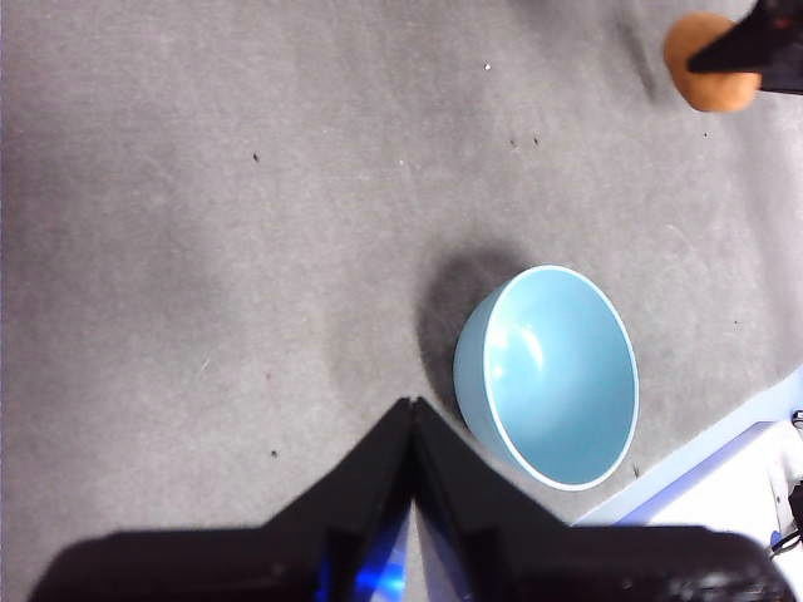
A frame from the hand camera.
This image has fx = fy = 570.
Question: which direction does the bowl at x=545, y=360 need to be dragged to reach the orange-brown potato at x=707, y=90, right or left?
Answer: right

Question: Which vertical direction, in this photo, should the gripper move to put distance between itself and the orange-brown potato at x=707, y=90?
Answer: down

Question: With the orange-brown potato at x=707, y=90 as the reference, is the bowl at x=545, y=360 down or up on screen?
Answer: down

